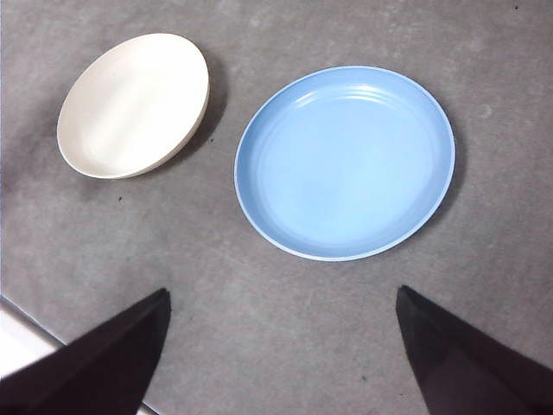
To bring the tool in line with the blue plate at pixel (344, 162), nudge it right.
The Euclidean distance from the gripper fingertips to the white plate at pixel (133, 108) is 43.2 centimetres.
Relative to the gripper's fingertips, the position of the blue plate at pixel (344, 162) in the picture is higher.
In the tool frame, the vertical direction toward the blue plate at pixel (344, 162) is down.
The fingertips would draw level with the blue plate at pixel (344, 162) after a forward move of 26.2 centimetres.
